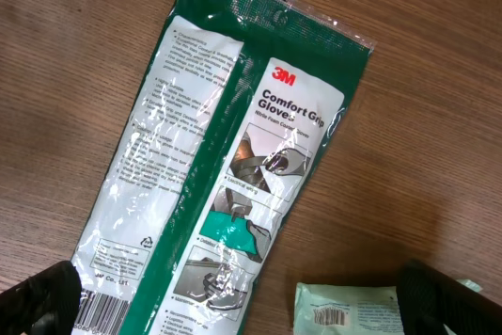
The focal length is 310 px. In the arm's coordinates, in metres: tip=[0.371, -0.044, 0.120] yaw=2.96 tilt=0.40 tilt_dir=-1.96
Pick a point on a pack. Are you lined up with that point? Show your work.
Pack: at (258, 62)
Going straight down, the gripper lands at: (224, 206)
Gap right in the image ≈ 0.024 m
Gap up in the image ≈ 0.099 m
Image right, in the arm's axes = (cos(yaw), sin(yaw)) = (cos(2.96), sin(2.96)) = (-0.984, 0.181)
Image up, in the arm's axes = (-sin(yaw), cos(yaw)) = (-0.181, -0.984)
Move = gap right * image right + gap up * image up = 0.024 * (-0.984, 0.181) + 0.099 * (-0.181, -0.984) = (-0.042, -0.093) m
New position = tip + move = (0.371, -0.044) + (-0.042, -0.093) = (0.329, -0.137) m
Distance to move = sqrt((-0.042)^2 + (-0.093)^2) = 0.102 m
Lined up (within 0.02 m)? 0.102 >= 0.02, so no
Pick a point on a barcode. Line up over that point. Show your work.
Barcode: at (329, 315)
Going straight down, the gripper lands at: (224, 206)
Gap right in the image ≈ 0.079 m
Gap up in the image ≈ -0.084 m
Image right, in the arm's axes = (cos(yaw), sin(yaw)) = (cos(2.96), sin(2.96)) = (-0.984, 0.181)
Image up, in the arm's axes = (-sin(yaw), cos(yaw)) = (-0.181, -0.984)
Move = gap right * image right + gap up * image up = 0.079 * (-0.984, 0.181) + (-0.084) * (-0.181, -0.984) = (-0.063, 0.097) m
New position = tip + move = (0.371, -0.044) + (-0.063, 0.097) = (0.308, 0.053) m
Distance to move = sqrt((-0.063)^2 + 0.097^2) = 0.116 m
Lined up before the move (within 0.02 m)? 0.116 >= 0.02, so no
